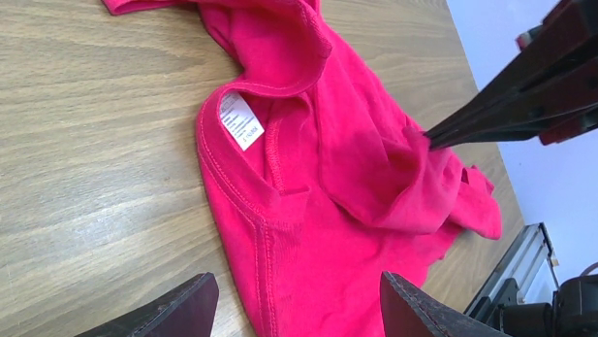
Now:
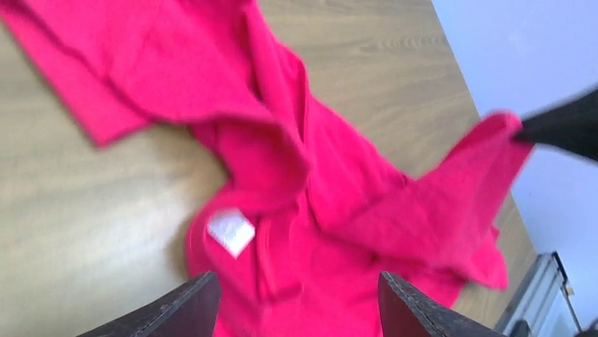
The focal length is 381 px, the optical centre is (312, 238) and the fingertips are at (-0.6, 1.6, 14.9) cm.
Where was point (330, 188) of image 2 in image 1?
[337, 108]
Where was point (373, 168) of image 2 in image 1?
[379, 101]
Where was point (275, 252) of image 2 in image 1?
[284, 152]
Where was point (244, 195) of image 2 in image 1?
[257, 85]
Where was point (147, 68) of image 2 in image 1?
out of view
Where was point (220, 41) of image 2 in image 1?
out of view
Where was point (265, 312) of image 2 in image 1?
[273, 199]
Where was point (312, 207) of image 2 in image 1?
[319, 122]
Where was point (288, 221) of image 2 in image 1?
[298, 123]
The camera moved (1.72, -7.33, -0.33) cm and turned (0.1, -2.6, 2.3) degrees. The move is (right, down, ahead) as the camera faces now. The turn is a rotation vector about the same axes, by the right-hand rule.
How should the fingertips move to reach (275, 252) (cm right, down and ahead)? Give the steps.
In image 1: (284, 152)
Lens distortion: small
Corrected for the turn = (284, 152) rotated by (-0.1, 2.6, -2.3) degrees = (298, 154)
Shift in y = 154 - 252 = -98 px
Pixels from centre = 154 - 238 = -84 px
Depth = (focal length * move down - pixels from centre * move ahead) / shift = (381 * (-7.33) - (-84) * (-0.33)) / (-98) = (-2792.73 - 27.72) / (-98) = -2820.45 / (-98) = 28.8 cm
Right of the camera = (x - centre x) * depth / focal length = (275 - 312) * 28.8 / 381 = -2.8 cm
Down from the camera = (y - centre y) * depth / focal length = (252 - 238) * 28.8 / 381 = 1.1 cm
From the fingertips = (right, down, depth) - fingertips = (-2.8, 1.1, 28.8) - (-0.6, 1.6, 14.9) = (-2.2, -0.5, 13.9) cm
Between the fingers? no
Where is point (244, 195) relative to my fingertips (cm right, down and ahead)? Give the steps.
In image 1: (257, 85)
Lens distortion: small
Corrected for the turn = (257, 85) rotated by (-0.1, 2.6, -2.3) degrees = (269, 89)
Shift in y = 89 - 195 = -106 px
Pixels from centre = 89 - 238 = -149 px
Depth = (focal length * move down - pixels from centre * move ahead) / shift = (381 * (-7.33) - (-149) * (-0.33)) / (-106) = (-2792.73 - 49.17) / (-106) = -2841.9 / (-106) = 26.8 cm
Right of the camera = (x - centre x) * depth / focal length = (244 - 312) * 26.8 / 381 = -4.8 cm
Down from the camera = (y - centre y) * depth / focal length = (195 - 238) * 26.8 / 381 = -3.0 cm
From the fingertips = (right, down, depth) - fingertips = (-4.8, -3.0, 26.8) - (-0.6, 1.6, 14.9) = (-4.2, -4.6, 11.9) cm
Between the fingers? no
